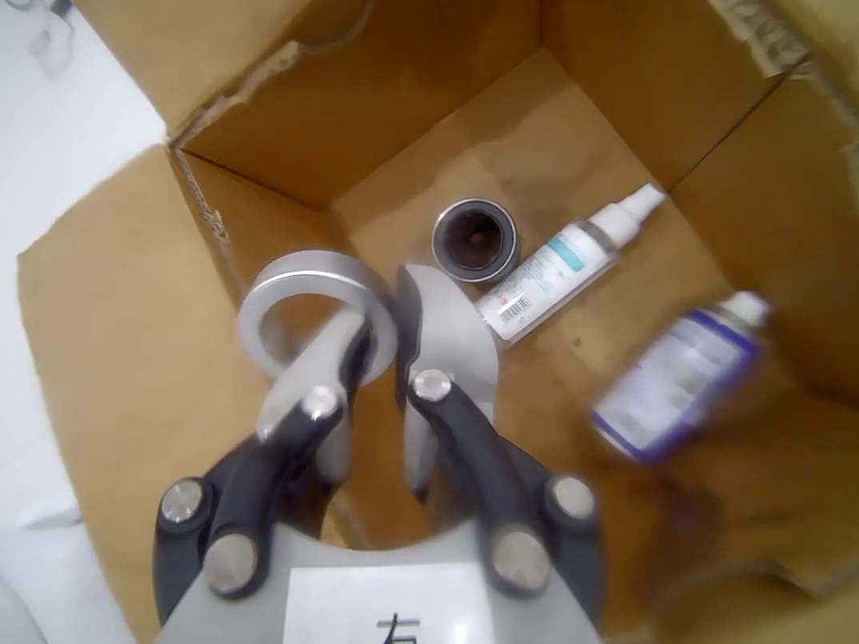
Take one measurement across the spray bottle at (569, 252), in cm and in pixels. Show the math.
Physical size ≈ 3.9 cm
Endpoints: (556, 234), (593, 282)
Apparent size = √((593 - 556)² + (282 - 234)²) = 61 px
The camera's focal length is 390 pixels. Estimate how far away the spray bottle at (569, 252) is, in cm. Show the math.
Distance from the camera = focal length · physical size / apparent size = 390 · 3.9 / 61 = 24.9 cm
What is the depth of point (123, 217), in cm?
20.7
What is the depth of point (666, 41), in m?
0.159
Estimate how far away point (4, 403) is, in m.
1.727
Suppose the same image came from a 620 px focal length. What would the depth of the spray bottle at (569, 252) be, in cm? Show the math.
Distance from the camera = focal length · physical size / apparent size = 620 · 3.9 / 61 = 39.6 cm
